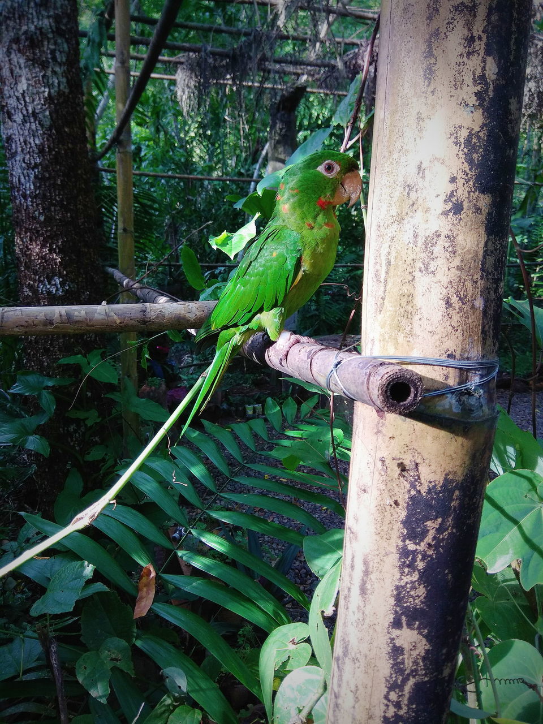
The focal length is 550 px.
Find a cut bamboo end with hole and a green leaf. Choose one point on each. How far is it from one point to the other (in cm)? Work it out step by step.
Cut bamboo end with hole: at (343, 373), depth ≈ 46.4 cm
Green leaf: at (317, 616), depth ≈ 57.3 cm
Difference across the image ≈ 25.8 cm
Depth difference = 57.3 − 46.4 = 10.9 cm
Distance = √(difference across the image² + depth difference²) = √(25.8² + 10.9²) = 28.0 cm
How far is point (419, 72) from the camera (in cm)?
41.2
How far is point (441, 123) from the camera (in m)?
0.410
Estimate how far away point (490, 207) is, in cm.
41.5
